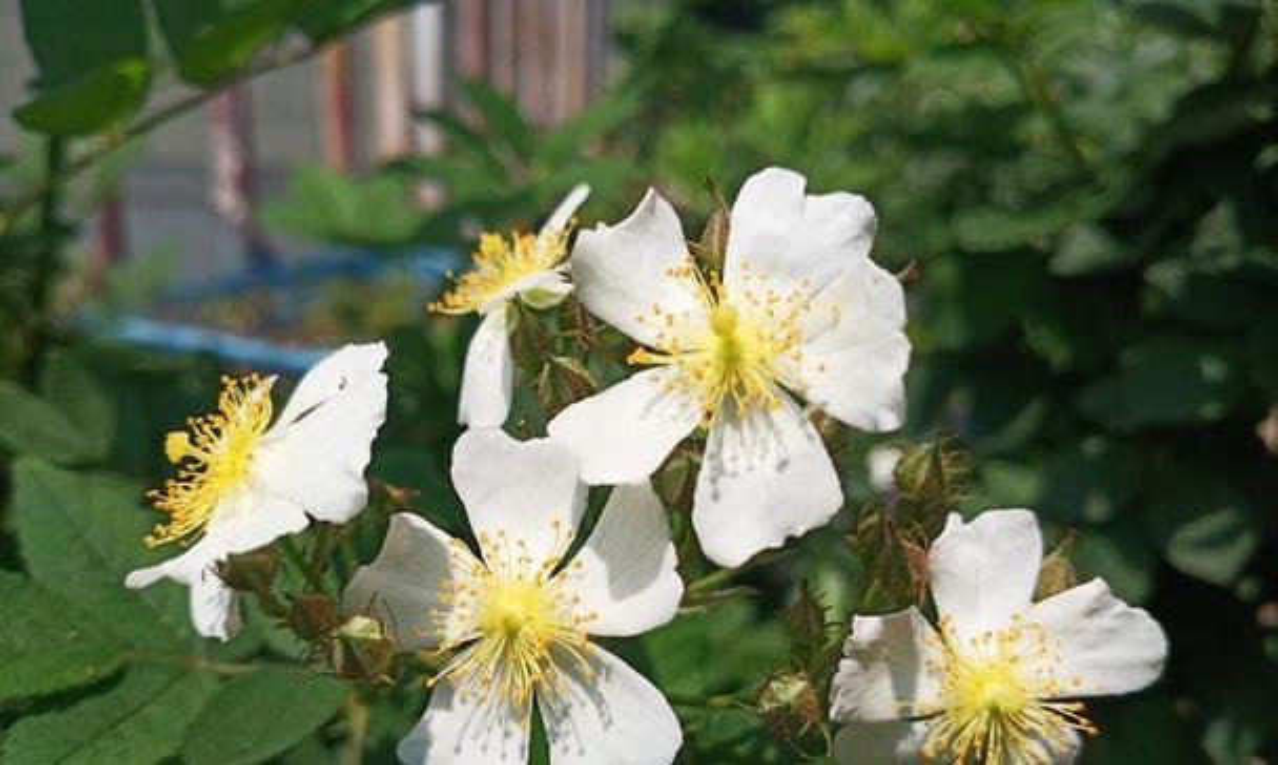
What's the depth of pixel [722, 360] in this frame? Roughly 0.177 m.
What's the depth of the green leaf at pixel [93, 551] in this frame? Roughly 0.193 m.
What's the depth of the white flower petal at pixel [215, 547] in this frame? Roughly 0.168 m.
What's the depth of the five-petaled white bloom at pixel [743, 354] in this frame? Roughly 0.176 m.
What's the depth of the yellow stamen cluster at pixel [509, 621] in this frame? Roughly 0.172 m.
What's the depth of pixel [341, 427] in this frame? Roughly 0.171 m.
